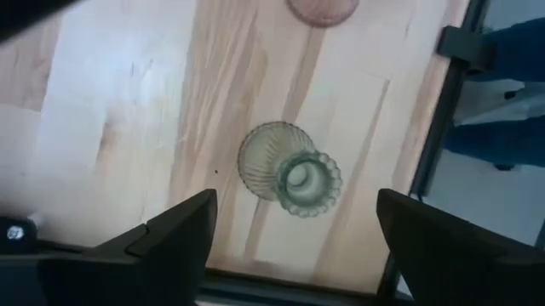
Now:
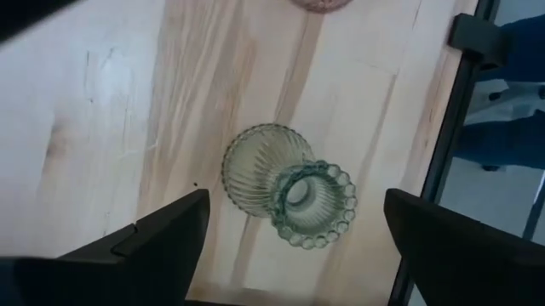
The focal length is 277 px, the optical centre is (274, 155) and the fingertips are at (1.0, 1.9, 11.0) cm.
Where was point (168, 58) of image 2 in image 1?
[195, 66]
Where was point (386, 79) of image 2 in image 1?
[379, 84]
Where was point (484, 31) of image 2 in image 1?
[469, 40]
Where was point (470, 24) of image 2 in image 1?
[456, 35]
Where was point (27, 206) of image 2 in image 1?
[85, 186]
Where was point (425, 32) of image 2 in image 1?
[416, 42]
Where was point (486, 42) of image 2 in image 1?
[471, 51]
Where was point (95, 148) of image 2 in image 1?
[137, 140]
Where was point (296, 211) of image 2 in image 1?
[296, 190]
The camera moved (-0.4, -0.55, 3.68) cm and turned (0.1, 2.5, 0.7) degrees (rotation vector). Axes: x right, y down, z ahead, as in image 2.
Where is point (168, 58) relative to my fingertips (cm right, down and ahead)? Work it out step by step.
Same point in image 1: (195, 66)
Lens distortion: small
Corrected for the turn = (195, 66) rotated by (-0.1, -2.5, -0.7) degrees = (181, 66)
Disparity in x = 181 - 168 = 13 px
Pixels from centre = 181 - 274 = -93 px
Depth = (focal length · move right - pixels from centre · move ahead) / disparity = (277 · (-0.4) - (-93) · 3.68) / 13 = (-110.8 - (-342.24)) / 13 = 231.44 / 13 = 17.8 cm
Right of the camera = (x - centre x) · depth / focal length = (168 - 274) · 17.8 / 277 = -6.8 cm
Down from the camera = (y - centre y) · depth / focal length = (58 - 155) · 17.8 / 277 = -6.2 cm
Offset = (right, down, depth) - fingertips = (-6.8, -6.2, 17.8) - (1.0, 1.9, 11.0) = (-7.8, -8.1, 6.8) cm
Between the fingers? no
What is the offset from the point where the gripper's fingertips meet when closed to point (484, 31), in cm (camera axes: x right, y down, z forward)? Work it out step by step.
Same point in image 1: (469, 40)
Lens distortion: small
Corrected for the turn = (469, 40) rotated by (-0.1, -2.5, -0.7) degrees = (450, 42)
Disparity in x = 450 - 484 = -34 px
Pixels from centre = 450 - 274 = 176 px
Depth = (focal length · move right - pixels from centre · move ahead) / disparity = (277 · (-0.4) - 176 · 3.68) / (-34) = (-110.8 - 647.68) / (-34) = -758.48 / (-34) = 22.3 cm
Right of the camera ≈ 17.2 cm
Down from the camera ≈ -10.2 cm
Offset = (right, down, depth) - fingertips = (17.2, -10.2, 22.3) - (1.0, 1.9, 11.0) = (16.2, -12.1, 11.3) cm
Between the fingers? no
